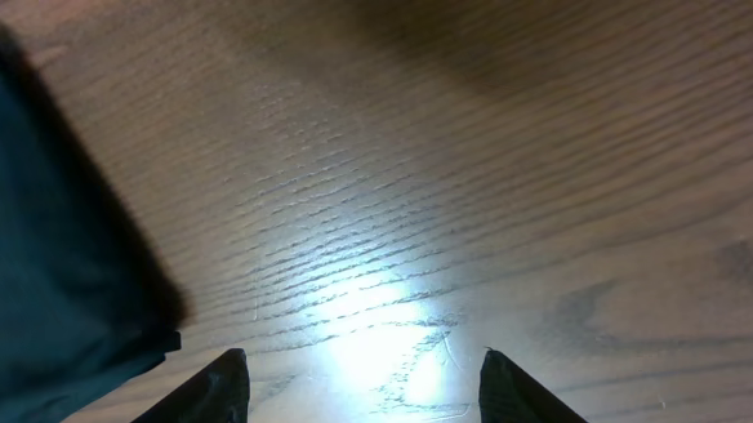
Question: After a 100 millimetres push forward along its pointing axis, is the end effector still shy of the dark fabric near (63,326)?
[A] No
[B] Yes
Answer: [A] No

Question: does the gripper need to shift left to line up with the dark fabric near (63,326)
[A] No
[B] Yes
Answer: [B] Yes

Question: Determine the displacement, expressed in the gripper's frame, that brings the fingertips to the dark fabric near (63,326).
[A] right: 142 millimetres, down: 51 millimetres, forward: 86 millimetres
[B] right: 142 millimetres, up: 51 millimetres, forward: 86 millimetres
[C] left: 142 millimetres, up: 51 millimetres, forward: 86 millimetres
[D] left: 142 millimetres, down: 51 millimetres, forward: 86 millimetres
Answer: [D] left: 142 millimetres, down: 51 millimetres, forward: 86 millimetres

